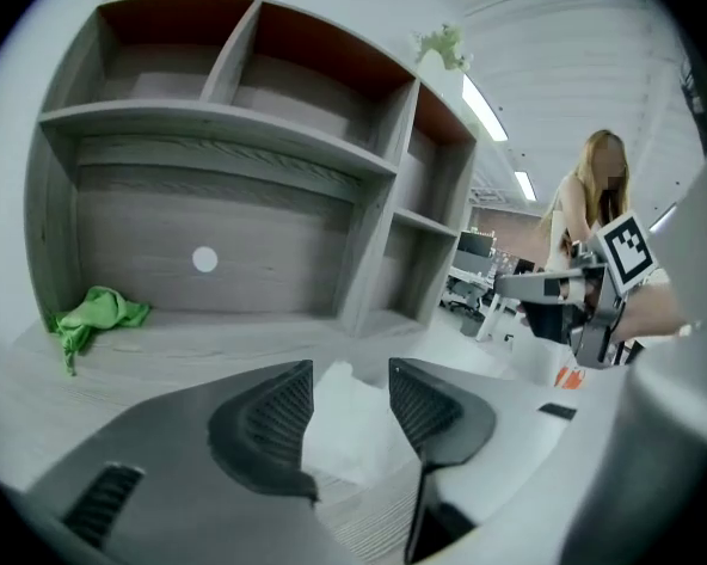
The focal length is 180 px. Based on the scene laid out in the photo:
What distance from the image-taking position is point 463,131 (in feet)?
1.104

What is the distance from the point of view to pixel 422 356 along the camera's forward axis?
0.371 m

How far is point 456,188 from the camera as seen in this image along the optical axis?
42.3 cm

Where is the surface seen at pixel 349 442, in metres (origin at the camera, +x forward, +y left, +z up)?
(0.171, 0.004, -0.187)

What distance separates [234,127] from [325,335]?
392 mm

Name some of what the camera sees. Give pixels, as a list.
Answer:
- pack (348, 429)

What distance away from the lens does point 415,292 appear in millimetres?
555

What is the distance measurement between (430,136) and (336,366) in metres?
0.628

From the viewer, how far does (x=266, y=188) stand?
0.296 metres

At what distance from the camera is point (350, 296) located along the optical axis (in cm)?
39.6

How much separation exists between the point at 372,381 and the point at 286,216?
345 millimetres

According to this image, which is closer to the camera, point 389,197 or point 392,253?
point 389,197

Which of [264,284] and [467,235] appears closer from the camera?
[264,284]

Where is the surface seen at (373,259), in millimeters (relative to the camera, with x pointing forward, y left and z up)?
(334, -37, 42)

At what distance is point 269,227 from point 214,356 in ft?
0.825

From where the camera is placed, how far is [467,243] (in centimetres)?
230.9

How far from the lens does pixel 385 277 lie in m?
0.531

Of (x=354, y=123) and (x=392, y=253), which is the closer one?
(x=354, y=123)
